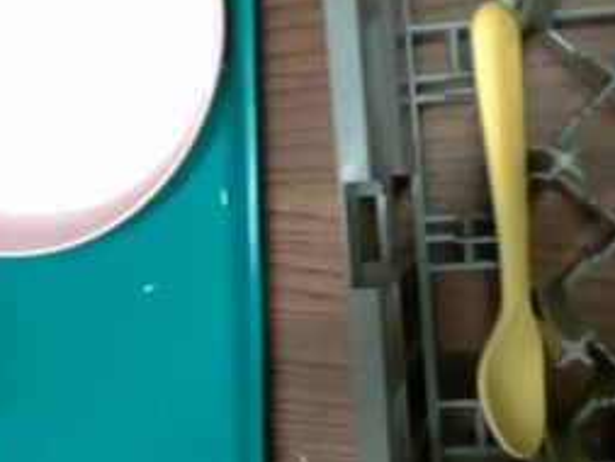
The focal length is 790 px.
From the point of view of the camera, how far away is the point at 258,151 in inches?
12.73

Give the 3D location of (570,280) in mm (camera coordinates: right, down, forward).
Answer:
(99, 19, 291)

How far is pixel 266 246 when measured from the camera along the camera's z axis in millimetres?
327

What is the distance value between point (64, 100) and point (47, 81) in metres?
0.01

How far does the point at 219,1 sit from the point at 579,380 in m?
0.20

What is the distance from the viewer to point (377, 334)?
8.48 inches

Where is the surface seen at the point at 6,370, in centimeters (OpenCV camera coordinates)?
(-13.2, 6.1, 35.8)

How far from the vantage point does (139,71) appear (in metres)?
0.33

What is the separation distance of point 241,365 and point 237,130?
0.10 meters

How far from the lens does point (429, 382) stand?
0.30 metres

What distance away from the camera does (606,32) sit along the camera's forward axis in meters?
0.28

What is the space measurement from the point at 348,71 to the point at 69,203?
0.568ft

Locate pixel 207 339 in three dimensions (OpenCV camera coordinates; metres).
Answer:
(-0.041, 0.045, 0.335)

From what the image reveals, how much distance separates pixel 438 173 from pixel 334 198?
4.4 cm

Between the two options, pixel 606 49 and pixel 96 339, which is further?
pixel 96 339

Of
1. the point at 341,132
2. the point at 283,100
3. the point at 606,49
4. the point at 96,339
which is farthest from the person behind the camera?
the point at 96,339

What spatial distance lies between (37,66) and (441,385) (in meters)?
0.21

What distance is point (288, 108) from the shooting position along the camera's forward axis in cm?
31.9

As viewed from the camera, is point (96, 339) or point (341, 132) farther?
point (96, 339)

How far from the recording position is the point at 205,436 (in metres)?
0.34

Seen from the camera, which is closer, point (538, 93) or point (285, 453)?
point (538, 93)

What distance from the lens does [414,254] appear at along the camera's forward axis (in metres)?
0.29

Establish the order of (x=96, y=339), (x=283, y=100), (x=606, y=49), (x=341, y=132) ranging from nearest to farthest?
(x=341, y=132)
(x=606, y=49)
(x=283, y=100)
(x=96, y=339)
